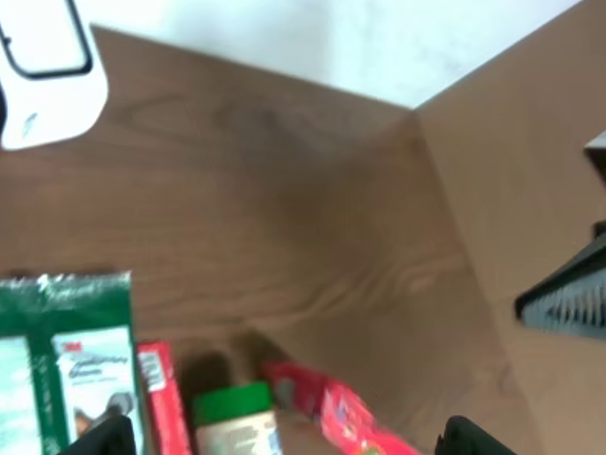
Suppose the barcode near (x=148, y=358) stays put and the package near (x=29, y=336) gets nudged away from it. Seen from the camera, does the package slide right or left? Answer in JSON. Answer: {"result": "left"}
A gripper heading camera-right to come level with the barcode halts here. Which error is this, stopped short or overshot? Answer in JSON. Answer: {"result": "overshot"}
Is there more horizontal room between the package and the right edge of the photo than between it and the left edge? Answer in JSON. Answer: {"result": "yes"}
